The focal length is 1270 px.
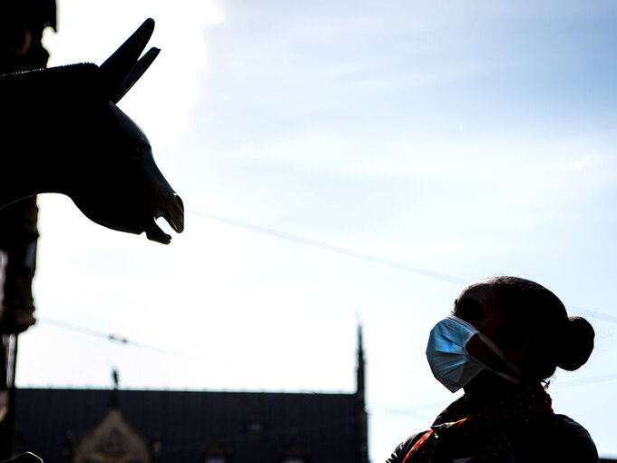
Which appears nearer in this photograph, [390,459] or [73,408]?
[390,459]

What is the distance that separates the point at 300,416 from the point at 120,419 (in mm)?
8808

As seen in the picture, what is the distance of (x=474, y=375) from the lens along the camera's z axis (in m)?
3.36

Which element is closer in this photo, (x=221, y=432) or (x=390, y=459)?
(x=390, y=459)

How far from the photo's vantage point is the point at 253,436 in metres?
60.6

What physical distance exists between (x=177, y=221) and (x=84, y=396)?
5837 centimetres

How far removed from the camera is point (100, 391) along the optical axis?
6087cm

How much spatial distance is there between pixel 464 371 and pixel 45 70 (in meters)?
1.45

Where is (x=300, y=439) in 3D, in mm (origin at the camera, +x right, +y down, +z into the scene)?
(-371, 10003, 60888)

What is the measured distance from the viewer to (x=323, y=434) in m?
61.4

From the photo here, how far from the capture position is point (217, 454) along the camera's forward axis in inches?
2355

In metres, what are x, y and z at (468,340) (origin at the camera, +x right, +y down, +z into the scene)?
(0.42, 0.29, 3.32)

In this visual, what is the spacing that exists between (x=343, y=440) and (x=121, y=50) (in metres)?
58.9

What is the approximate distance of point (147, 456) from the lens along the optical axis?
5866 cm

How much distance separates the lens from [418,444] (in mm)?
3326

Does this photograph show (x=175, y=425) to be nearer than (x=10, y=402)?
No

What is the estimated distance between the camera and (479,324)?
335 centimetres

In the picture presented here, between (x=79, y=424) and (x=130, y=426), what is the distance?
8.77 ft

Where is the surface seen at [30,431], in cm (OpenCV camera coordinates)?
(-1301, 936, 5894)

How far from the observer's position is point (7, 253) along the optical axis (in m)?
23.3

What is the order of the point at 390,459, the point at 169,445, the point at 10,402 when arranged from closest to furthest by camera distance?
the point at 390,459 → the point at 10,402 → the point at 169,445

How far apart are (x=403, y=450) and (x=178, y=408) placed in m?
57.9

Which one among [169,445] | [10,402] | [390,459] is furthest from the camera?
[169,445]
